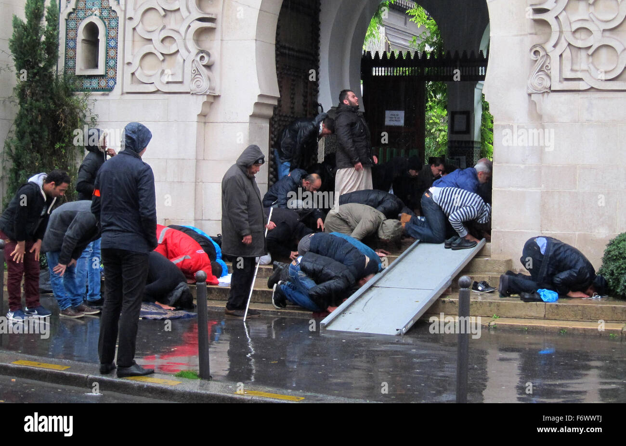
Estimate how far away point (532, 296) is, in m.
9.648
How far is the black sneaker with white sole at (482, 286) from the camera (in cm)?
1029.7
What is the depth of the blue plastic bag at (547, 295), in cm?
962.5
